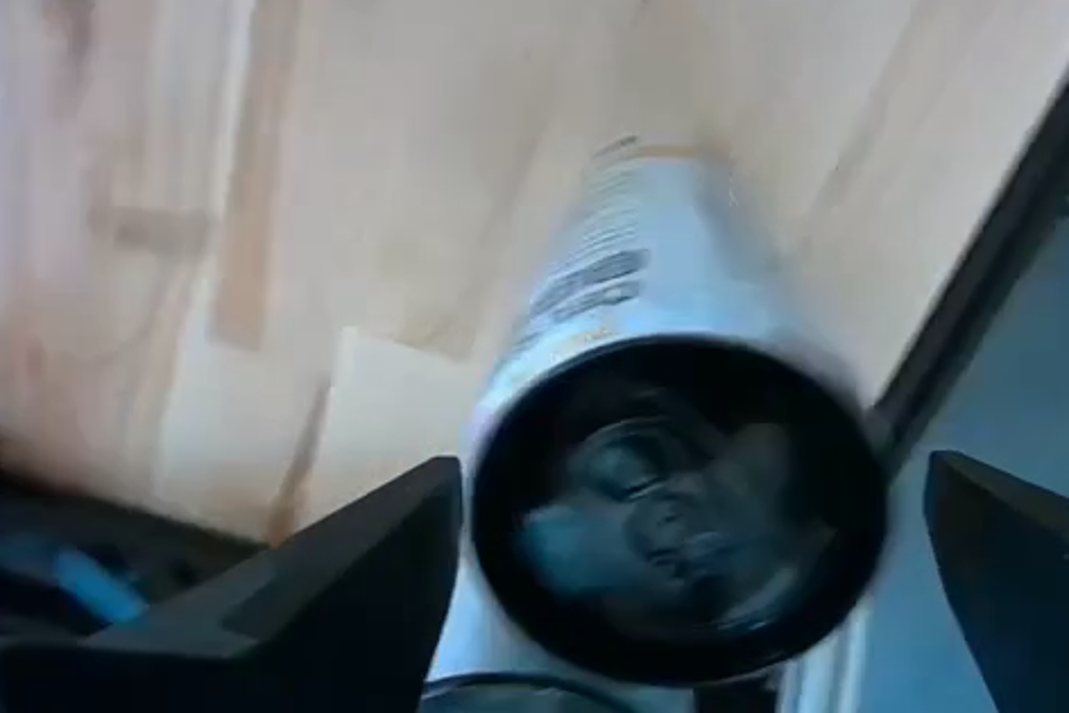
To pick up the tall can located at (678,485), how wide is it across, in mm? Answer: roughly 58mm
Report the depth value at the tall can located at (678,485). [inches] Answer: roughly 4in
